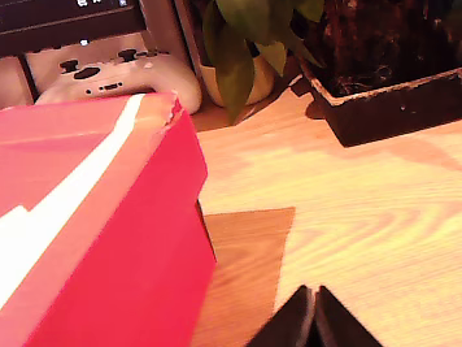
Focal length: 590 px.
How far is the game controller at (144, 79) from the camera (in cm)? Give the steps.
Real span ≈ 13.5 cm
Opposite edges: (61, 75), (199, 83)
Apparent span = sqrt((199 - 61)^2 + (83 - 75)^2) = 138 px
Distance = focal length * real span / apparent span = 590 * 13.5 / 138 = 57.7 cm
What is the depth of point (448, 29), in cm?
48.4
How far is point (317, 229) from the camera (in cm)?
36.8
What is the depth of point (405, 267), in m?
0.325
